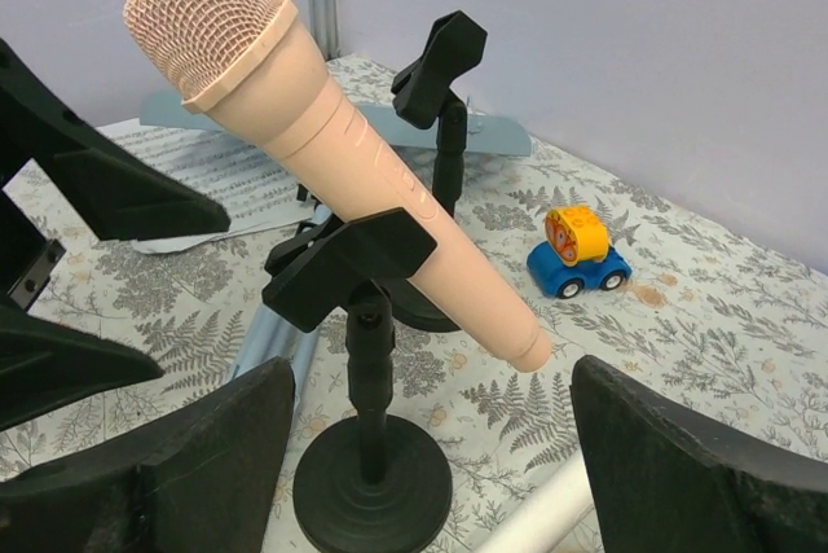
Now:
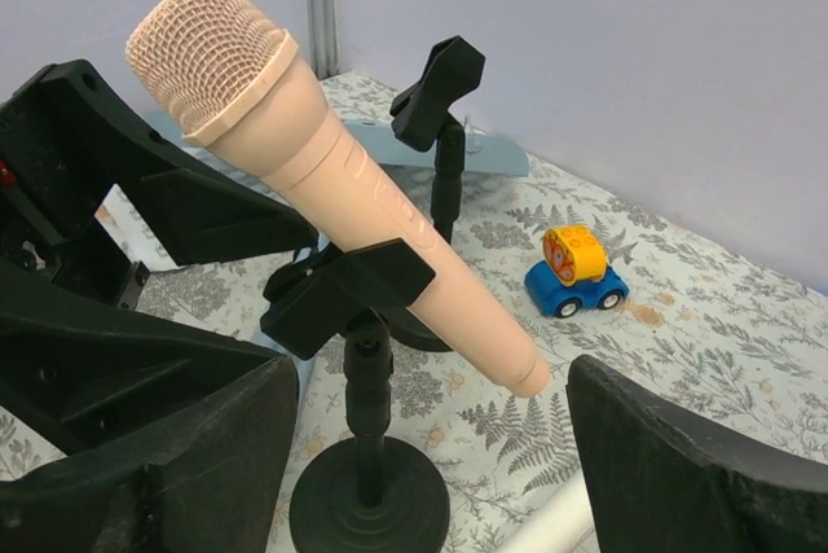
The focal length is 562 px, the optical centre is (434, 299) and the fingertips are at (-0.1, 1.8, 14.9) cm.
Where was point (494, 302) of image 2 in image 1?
[497, 276]
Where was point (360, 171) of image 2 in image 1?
[361, 139]
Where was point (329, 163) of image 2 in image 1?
[329, 130]
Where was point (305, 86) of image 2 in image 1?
[305, 50]
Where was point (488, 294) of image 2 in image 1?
[490, 268]
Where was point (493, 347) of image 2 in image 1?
[495, 321]
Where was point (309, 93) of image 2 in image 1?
[309, 58]
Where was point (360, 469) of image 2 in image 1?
[362, 446]
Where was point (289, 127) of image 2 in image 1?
[289, 92]
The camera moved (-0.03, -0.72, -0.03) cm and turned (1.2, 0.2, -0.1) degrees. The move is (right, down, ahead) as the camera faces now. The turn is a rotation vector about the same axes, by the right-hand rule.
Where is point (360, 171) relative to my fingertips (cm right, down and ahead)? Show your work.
Same point in image 1: (361, 139)
Lens distortion: small
Corrected for the turn = (361, 139) rotated by (-1.2, -0.2, 0.1) degrees = (360, 151)
Shift in y = 151 - 171 = -20 px
Pixels from centre = 151 - 299 = -148 px
Depth = (focal length * move down - pixels from centre * move ahead) / shift = (562 * (-0.72) - (-148) * (-0.03)) / (-20) = (-404.64 - 4.44) / (-20) = -409.08 / (-20) = 20.5 cm
Right of the camera = (x - centre x) * depth / focal length = (360 - 434) * 20.5 / 562 = -2.7 cm
Down from the camera = (y - centre y) * depth / focal length = (171 - 299) * 20.5 / 562 = -4.7 cm
Offset = (right, down, depth) - fingertips = (-2.7, -4.7, 20.5) - (-0.1, 1.8, 14.9) = (-2.6, -6.5, 5.6) cm
If I closed now, would that point be between the fingertips? no
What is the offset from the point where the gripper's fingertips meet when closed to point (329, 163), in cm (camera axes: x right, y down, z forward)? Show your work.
Same point in image 1: (329, 130)
Lens distortion: small
Corrected for the turn = (329, 130) rotated by (-1.2, -0.2, 0.1) degrees = (328, 142)
Shift in y = 142 - 163 = -21 px
Pixels from centre = 142 - 299 = -157 px
Depth = (focal length * move down - pixels from centre * move ahead) / shift = (562 * (-0.72) - (-157) * (-0.03)) / (-21) = (-404.64 - 4.71) / (-21) = -409.35 / (-21) = 19.5 cm
Right of the camera = (x - centre x) * depth / focal length = (329 - 434) * 19.5 / 562 = -3.6 cm
Down from the camera = (y - centre y) * depth / focal length = (163 - 299) * 19.5 / 562 = -4.7 cm
Offset = (right, down, depth) - fingertips = (-3.6, -4.7, 19.5) - (-0.1, 1.8, 14.9) = (-3.5, -6.5, 4.6) cm
If I closed now, would that point be between the fingertips? no
